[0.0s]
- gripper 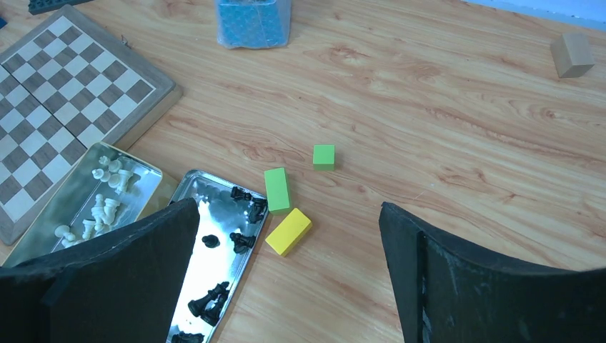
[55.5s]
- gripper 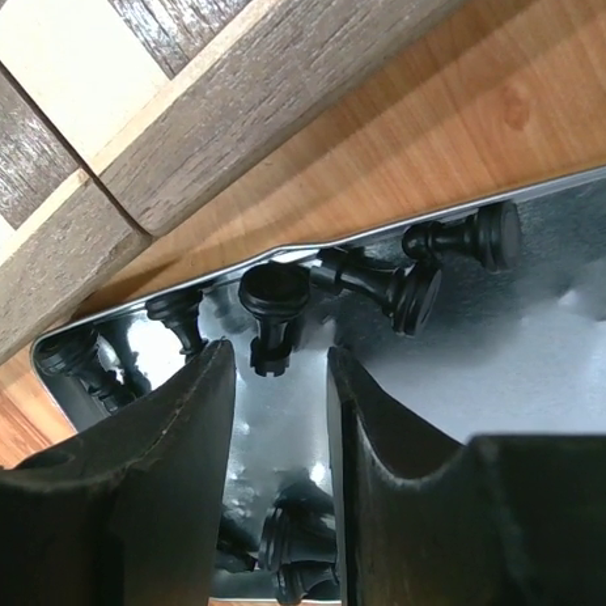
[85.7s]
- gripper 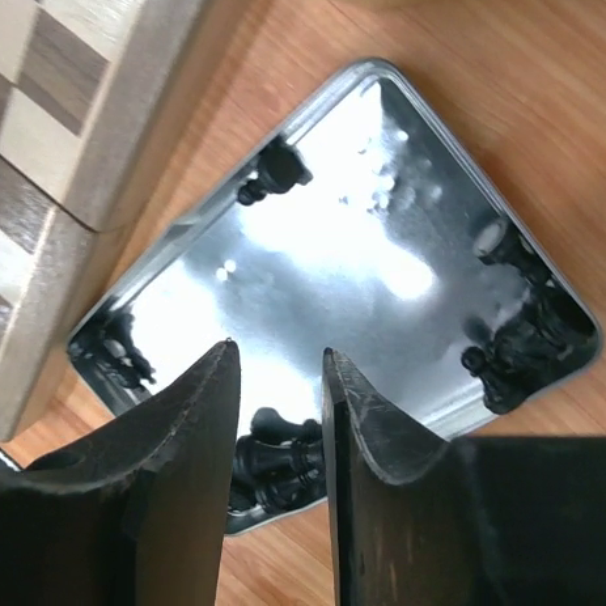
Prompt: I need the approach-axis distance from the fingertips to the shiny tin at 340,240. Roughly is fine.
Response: about 0.06m

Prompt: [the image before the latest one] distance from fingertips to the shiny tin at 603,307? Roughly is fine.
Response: about 0.08m

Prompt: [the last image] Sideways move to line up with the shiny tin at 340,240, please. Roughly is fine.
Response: right by 0.02m

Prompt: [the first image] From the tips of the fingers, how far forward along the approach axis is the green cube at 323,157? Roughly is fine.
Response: about 0.16m

